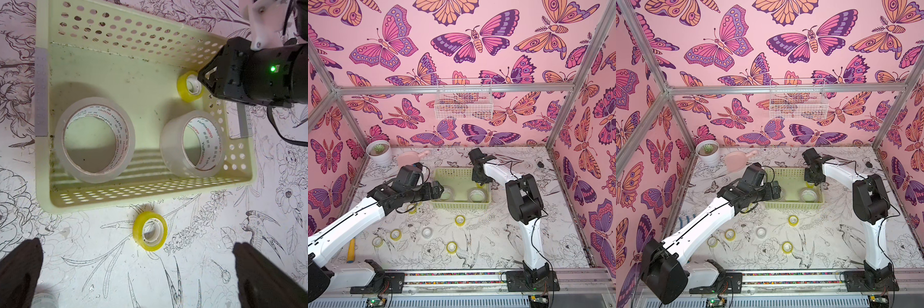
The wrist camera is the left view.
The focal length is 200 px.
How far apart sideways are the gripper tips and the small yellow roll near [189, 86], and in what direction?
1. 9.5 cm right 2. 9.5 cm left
1.
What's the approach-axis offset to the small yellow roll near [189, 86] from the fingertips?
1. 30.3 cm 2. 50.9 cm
1.
